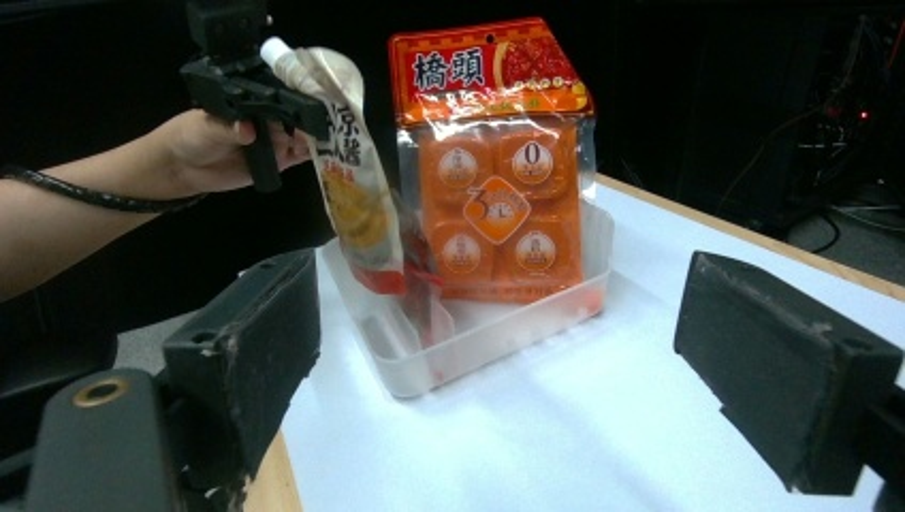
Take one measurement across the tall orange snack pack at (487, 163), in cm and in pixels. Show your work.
Actual span: about 17.7 cm
Opposite edges: (402, 171), (591, 154)
Apparent span = sqrt((591 - 402)^2 + (171 - 154)^2) = 190 px
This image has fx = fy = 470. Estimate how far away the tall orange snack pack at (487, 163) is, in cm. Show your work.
Distance = focal length * actual span / apparent span = 470 * 17.7 / 190 = 43.8 cm
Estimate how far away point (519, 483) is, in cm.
29.8
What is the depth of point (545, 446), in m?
0.319
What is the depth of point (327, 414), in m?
0.368
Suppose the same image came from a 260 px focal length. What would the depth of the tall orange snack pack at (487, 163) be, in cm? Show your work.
Distance = focal length * actual span / apparent span = 260 * 17.7 / 190 = 24.2 cm
